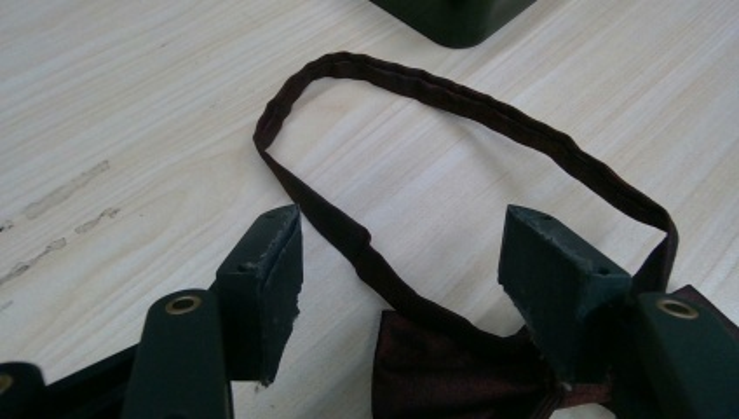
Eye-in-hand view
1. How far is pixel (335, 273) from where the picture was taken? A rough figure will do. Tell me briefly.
From the lens, pixel (335, 273) is about 15 centimeters away.
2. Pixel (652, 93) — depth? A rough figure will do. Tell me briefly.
Pixel (652, 93) is at a depth of 18 centimeters.
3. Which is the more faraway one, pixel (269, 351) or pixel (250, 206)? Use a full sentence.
Of the pair pixel (269, 351) and pixel (250, 206), the one farther out is pixel (250, 206).
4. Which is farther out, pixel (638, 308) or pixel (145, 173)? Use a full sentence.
Comparing how far pixel (638, 308) and pixel (145, 173) are from the camera, the farther is pixel (145, 173).
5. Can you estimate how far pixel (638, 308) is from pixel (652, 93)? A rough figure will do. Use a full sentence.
The actual distance between pixel (652, 93) and pixel (638, 308) is close to 17 centimeters.
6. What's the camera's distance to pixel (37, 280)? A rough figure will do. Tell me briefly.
The image puts pixel (37, 280) at a depth of 15 centimeters.
